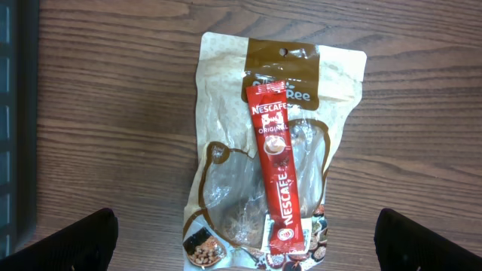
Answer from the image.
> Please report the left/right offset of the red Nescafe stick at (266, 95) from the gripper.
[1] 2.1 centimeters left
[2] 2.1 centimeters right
2
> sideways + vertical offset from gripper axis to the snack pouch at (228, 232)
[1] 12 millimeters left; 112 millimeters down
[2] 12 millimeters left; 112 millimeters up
1
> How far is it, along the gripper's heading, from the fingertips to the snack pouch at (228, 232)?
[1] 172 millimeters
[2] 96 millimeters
2
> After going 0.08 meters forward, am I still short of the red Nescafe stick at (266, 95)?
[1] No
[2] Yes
2
